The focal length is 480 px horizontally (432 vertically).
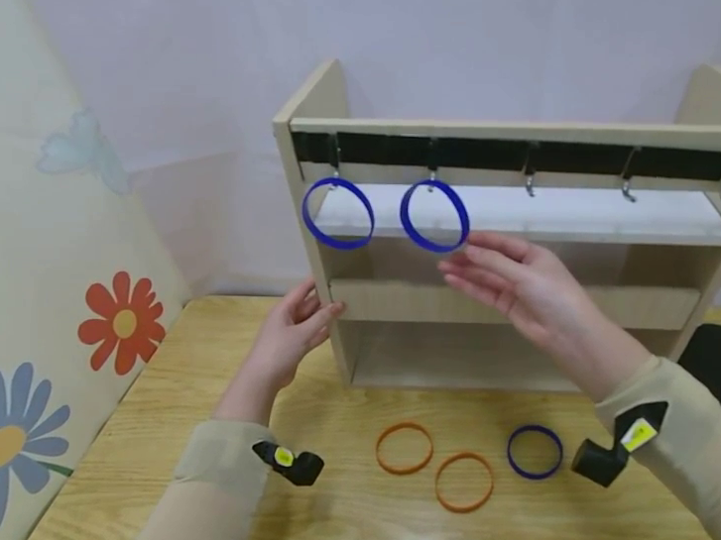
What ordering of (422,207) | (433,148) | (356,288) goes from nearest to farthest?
(433,148) → (422,207) → (356,288)

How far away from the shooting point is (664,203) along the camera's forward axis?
1.532 ft

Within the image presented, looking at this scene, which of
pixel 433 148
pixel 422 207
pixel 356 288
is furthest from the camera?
pixel 356 288

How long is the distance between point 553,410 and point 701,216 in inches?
12.07

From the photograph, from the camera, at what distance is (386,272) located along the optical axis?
2.423 feet

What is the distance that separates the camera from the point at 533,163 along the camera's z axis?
0.378m

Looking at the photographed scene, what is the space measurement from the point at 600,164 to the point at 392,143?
0.557 ft

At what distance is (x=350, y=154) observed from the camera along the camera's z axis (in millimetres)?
392

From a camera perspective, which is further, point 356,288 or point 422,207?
point 356,288

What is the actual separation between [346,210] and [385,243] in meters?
0.253

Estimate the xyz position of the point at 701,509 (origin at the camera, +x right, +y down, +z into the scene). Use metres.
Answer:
(0.230, 0.180, 0.297)

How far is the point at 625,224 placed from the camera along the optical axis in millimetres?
417

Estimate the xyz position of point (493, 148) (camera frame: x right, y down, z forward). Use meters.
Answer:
(0.105, -0.107, 0.375)

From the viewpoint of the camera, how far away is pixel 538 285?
357 mm

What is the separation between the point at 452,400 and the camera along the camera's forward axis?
609 mm

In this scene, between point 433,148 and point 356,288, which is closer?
point 433,148

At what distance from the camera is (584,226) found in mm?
420

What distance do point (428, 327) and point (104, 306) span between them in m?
0.411

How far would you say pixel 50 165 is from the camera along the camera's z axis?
0.584 m

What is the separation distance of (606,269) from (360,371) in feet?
1.293

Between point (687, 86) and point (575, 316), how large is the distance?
362 millimetres

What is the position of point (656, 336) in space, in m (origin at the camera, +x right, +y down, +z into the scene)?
(0.329, 0.082, 0.497)
